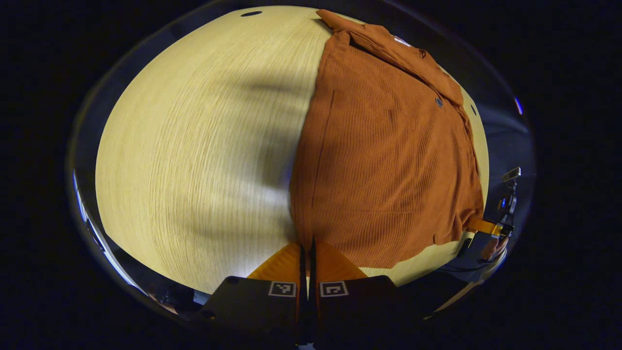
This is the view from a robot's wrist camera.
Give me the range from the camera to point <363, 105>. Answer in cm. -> 14.5 centimetres
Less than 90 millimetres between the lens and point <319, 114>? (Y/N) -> N
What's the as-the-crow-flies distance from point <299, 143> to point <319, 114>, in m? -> 0.039 metres
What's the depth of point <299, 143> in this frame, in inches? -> 5.5 inches
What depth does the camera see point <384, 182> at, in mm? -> 157 millimetres
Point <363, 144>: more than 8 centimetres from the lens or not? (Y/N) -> Y
